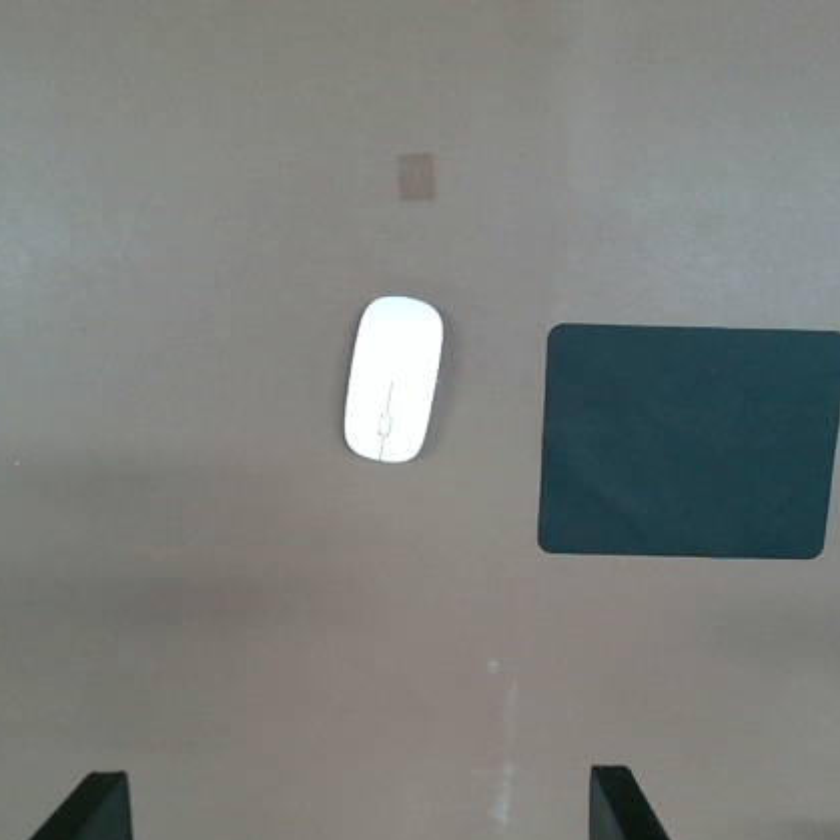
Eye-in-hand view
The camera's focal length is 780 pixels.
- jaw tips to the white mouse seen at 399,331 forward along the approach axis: 14.8 in
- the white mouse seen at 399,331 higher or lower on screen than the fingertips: higher
